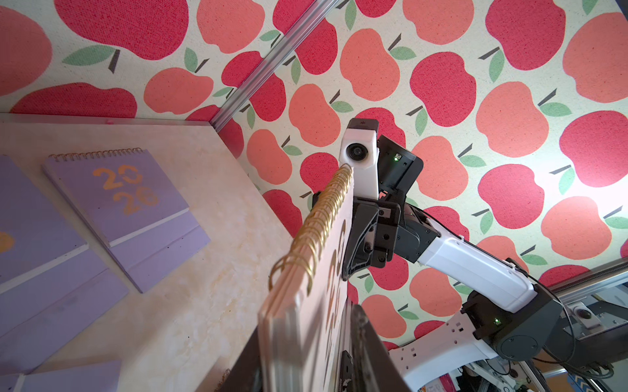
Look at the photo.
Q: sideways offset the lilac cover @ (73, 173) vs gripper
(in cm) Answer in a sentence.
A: In the left-right direction, the lilac cover @ (73, 173) is displaced from the claw by 33.5 centimeters left.
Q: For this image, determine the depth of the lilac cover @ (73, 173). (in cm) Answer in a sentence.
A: Measured from the camera, the lilac cover @ (73, 173) is 31.0 centimeters away.
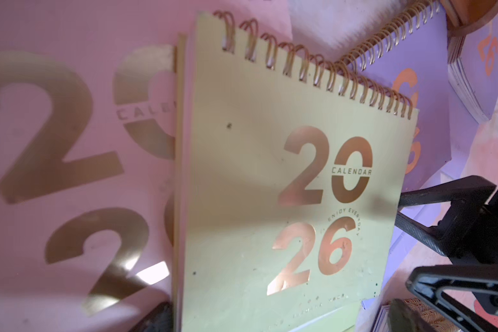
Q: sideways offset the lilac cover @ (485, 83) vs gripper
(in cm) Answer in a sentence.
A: In the left-right direction, the lilac cover @ (485, 83) is displaced from the claw by 23.5 centimeters right.
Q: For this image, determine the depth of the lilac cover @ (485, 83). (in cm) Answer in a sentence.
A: Measured from the camera, the lilac cover @ (485, 83) is 24.2 centimeters away.
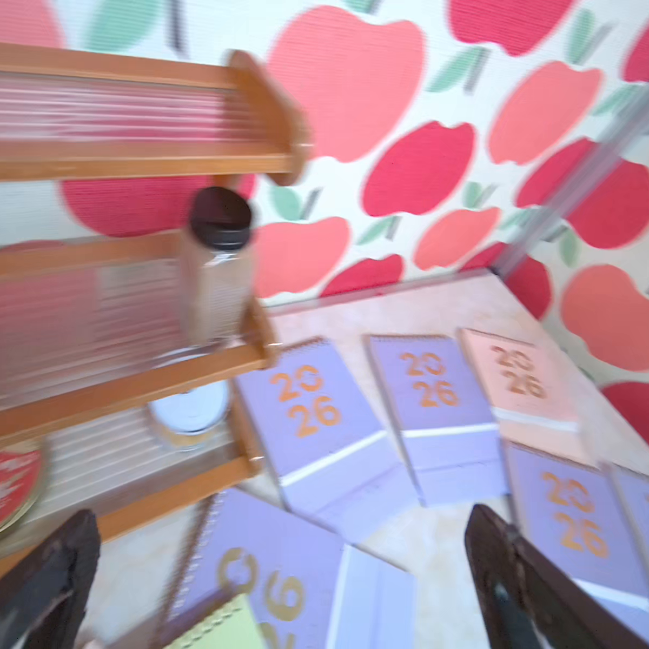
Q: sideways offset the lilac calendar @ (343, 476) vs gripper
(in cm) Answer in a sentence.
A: In the left-right direction, the lilac calendar @ (343, 476) is displaced from the claw by 7.3 centimeters right.
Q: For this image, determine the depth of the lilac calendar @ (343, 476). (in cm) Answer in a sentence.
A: Measured from the camera, the lilac calendar @ (343, 476) is 39.9 centimeters away.
